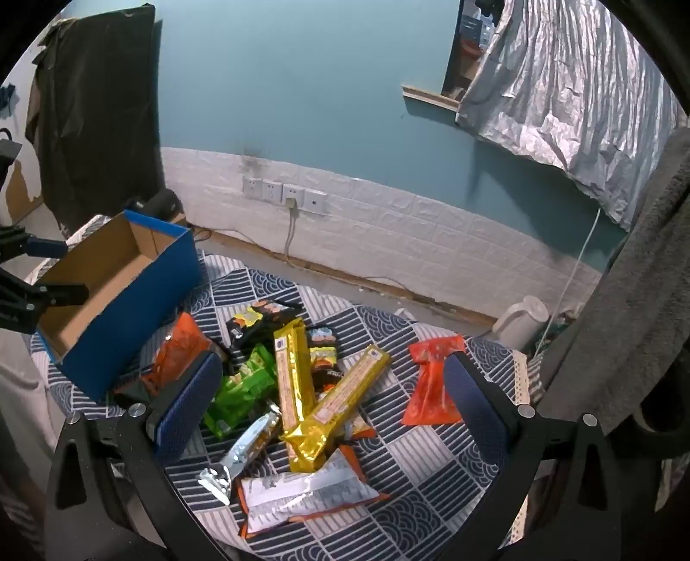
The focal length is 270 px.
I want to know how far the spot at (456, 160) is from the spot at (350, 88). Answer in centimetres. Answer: 37.7 centimetres
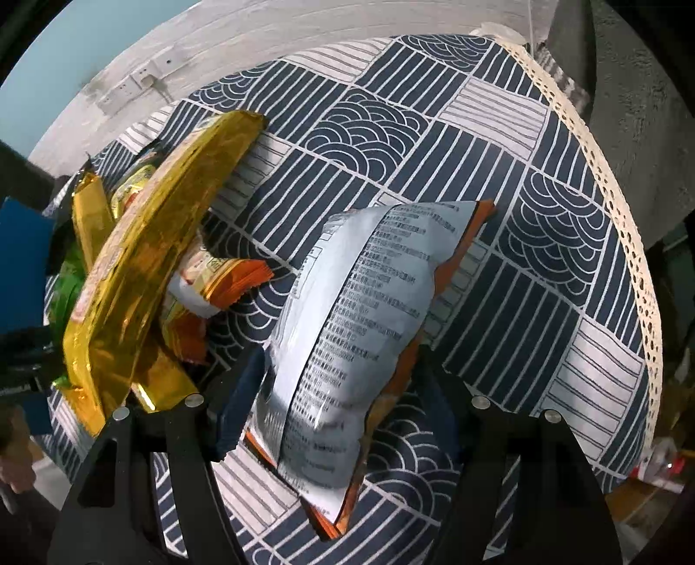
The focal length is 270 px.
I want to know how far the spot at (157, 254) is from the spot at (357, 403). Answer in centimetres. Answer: 11.3 centimetres
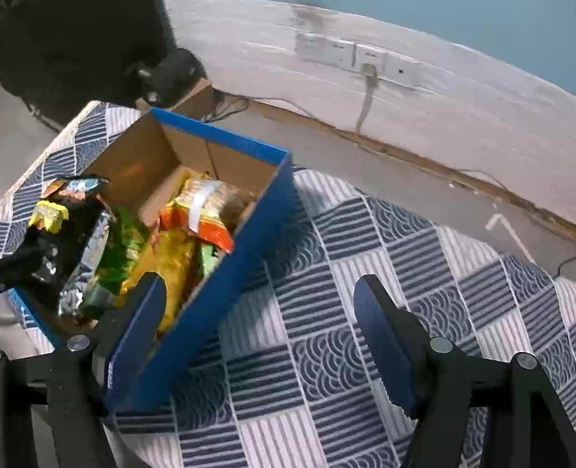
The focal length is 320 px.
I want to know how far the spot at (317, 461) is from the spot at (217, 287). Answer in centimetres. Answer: 21.7 centimetres
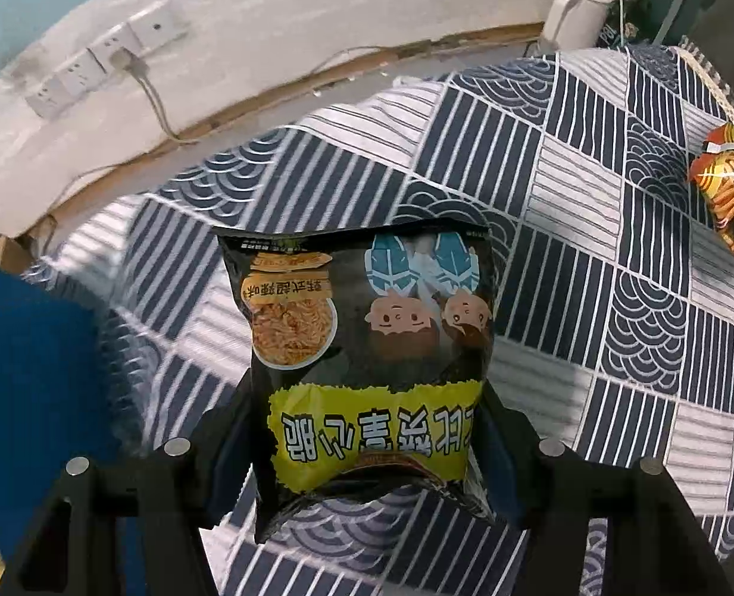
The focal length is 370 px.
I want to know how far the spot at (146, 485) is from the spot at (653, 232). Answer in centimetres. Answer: 30.5 centimetres
